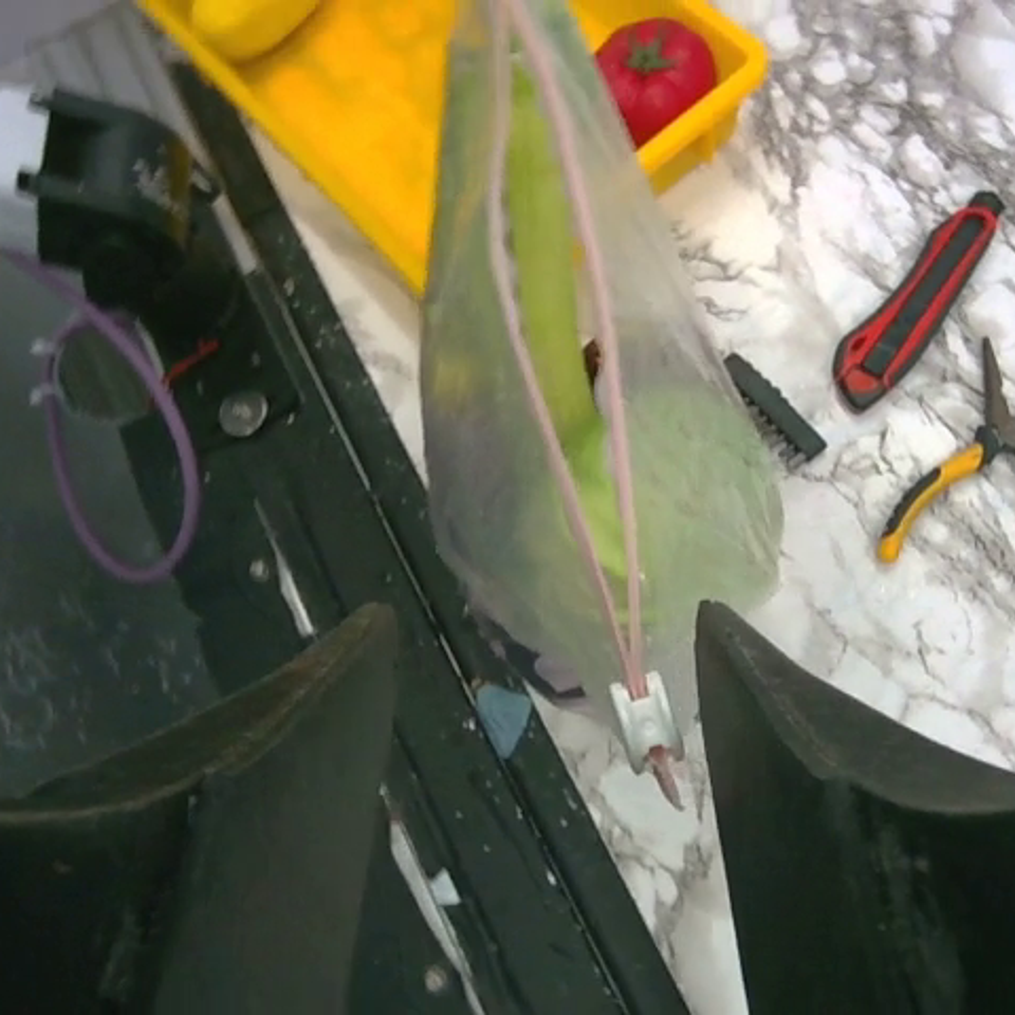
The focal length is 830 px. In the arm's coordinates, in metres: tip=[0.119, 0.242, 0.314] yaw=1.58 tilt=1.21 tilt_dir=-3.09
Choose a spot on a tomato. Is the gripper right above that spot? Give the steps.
Tomato: at (654, 62)
Going straight down, the gripper lands at: (641, 739)
Error right in the image ≈ 0.026 m
Error up in the image ≈ 0.372 m
Image right, in the arm's axes = (cos(yaw), sin(yaw)) = (cos(1.58), sin(1.58)) = (-0.009, 1.000)
Image up, in the arm's axes = (-sin(yaw), cos(yaw)) = (-1.000, -0.009)
Move = error right · image right + error up · image up = 0.026 · (-0.009, 1.000) + 0.372 · (-1.000, -0.009) = (-0.372, 0.023) m
New position = tip + move = (0.119, 0.242) + (-0.372, 0.023) = (-0.253, 0.265) m
Length of the move = √((-0.372)² + 0.023²) = 0.373 m
Lined up (within 0.02 m)? 0.373 ≥ 0.02, so no
